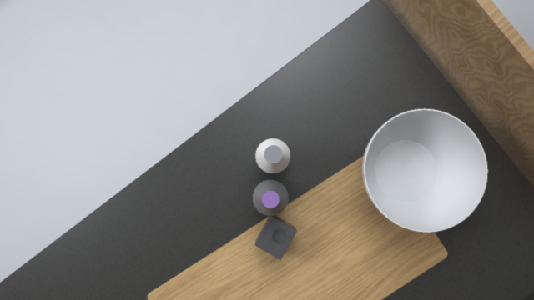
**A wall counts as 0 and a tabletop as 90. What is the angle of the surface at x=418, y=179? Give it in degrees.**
90°

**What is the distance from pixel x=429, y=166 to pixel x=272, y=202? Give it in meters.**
0.362 m

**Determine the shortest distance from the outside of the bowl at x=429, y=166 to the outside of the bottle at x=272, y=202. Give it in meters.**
0.142 m

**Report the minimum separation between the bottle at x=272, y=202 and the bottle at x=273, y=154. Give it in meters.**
0.012 m

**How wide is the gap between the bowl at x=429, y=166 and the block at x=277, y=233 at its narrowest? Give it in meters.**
0.151 m

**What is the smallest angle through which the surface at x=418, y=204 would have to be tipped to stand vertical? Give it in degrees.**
39°

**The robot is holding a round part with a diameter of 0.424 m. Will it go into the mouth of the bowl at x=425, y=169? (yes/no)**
No

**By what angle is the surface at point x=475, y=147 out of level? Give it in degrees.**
83°

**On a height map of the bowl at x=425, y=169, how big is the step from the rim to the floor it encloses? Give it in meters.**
0.107 m

